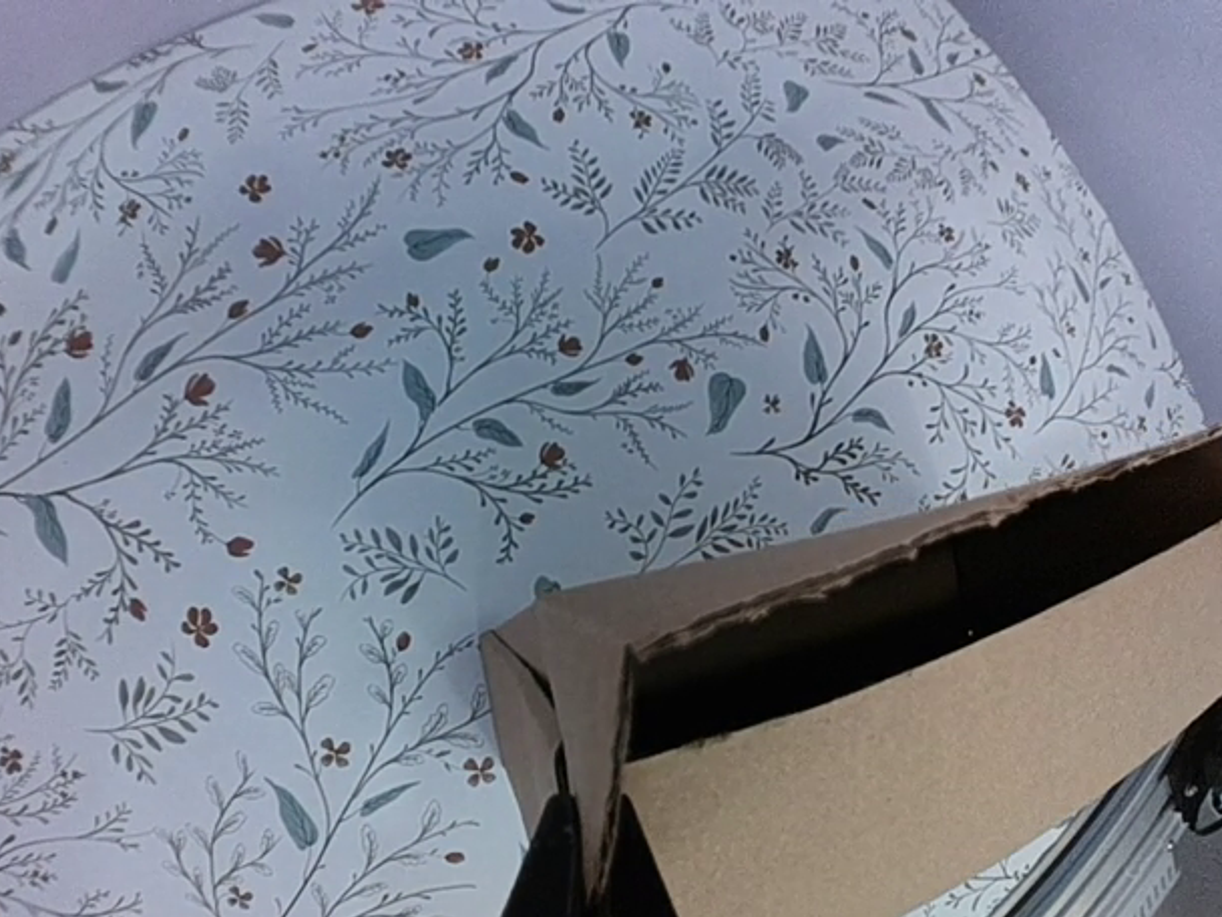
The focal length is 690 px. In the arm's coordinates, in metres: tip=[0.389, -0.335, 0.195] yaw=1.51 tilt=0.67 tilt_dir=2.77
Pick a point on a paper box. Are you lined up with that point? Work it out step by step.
Paper box: at (837, 722)
Where the gripper would land if lowered straight down: (487, 690)
Error right in the image ≈ 0.047 m
Error up in the image ≈ 0.011 m (as if seen from straight overhead; perspective puts the point's pixel below the landing spot)
Image right, in the arm's axes = (cos(yaw), sin(yaw)) = (cos(1.51), sin(1.51)) = (0.061, 0.998)
Image up, in the arm's axes = (-sin(yaw), cos(yaw)) = (-0.998, 0.061)
Move = error right × image right + error up × image up = 0.047 × (0.061, 0.998) + 0.011 × (-0.998, 0.061) = (-0.008, 0.048) m
Target = tip + move = (0.389, -0.335) + (-0.008, 0.048) = (0.381, -0.287) m
Length of the move = √((-0.008)² + 0.048²) = 0.049 m
Lined up (within 0.02 m)? 0.049 ≥ 0.02, so no
